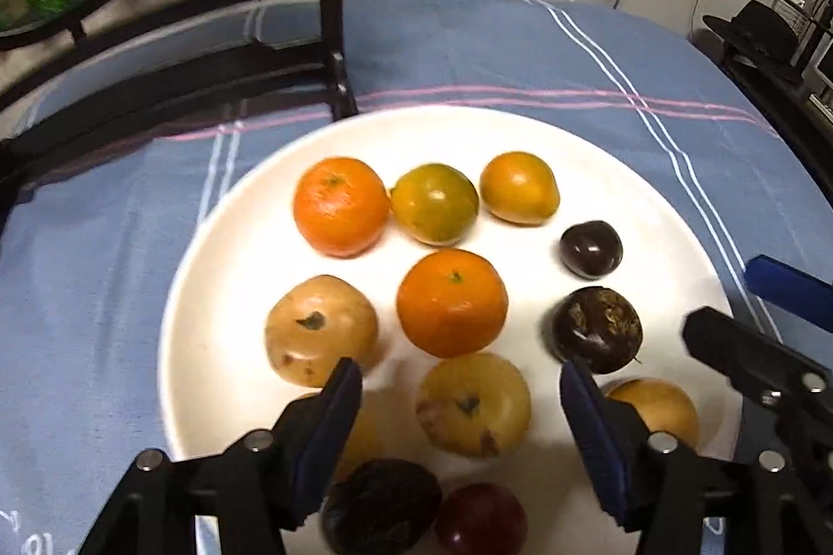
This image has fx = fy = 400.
Question: To get the yellow fruit at pixel x=435, y=205 over to the white plate at pixel x=220, y=386, would it have to go right or left in the image?
Answer: left

Question: which direction in depth does the yellow fruit at pixel x=435, y=205 travel to get to the big dark fruit at pixel x=378, y=514: farther from the camera or closer to it?
Answer: closer

Question: Moving the big dark fruit at pixel x=378, y=514 toward the white plate at pixel x=220, y=386: is that a move to the left or to the right in this view?
Answer: left

Question: If the fingers spread to 2 centimetres, is the yellow fruit at pixel x=435, y=205 too wide for them? True or false?
Answer: true

